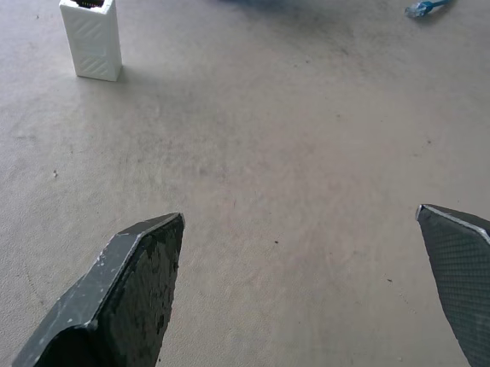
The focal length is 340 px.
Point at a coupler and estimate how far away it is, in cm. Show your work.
Pixel: (93, 38)
Endpoints: (68, 43), (119, 37)
Size in pixels = √((119 - 68)² + (43 - 37)²) = 51 px
True size ≈ 2.3 cm
Distance = focal length × true size / size in pixels = 340 × 2.3 / 51 = 15.3 cm
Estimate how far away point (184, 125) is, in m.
0.169
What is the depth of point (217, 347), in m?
0.115
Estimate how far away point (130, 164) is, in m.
0.150
